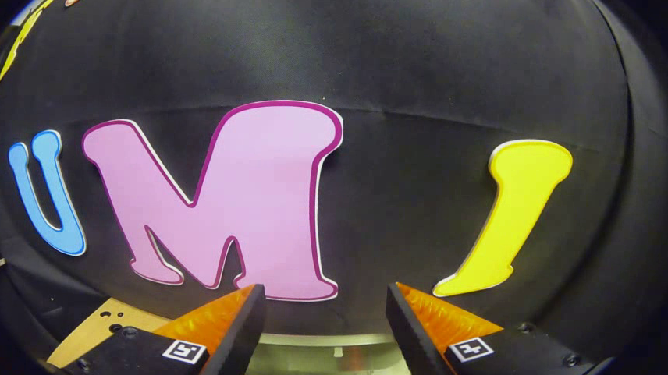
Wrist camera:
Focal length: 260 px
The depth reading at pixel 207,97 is 21 centimetres.
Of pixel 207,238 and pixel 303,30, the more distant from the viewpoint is pixel 207,238.
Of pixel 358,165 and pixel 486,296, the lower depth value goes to pixel 358,165.
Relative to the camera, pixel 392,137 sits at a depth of 23 centimetres.
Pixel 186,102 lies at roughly 21 centimetres from the camera.
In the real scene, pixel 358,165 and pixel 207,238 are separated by 21 centimetres, point to point.
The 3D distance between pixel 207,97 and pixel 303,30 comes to 12 centimetres.
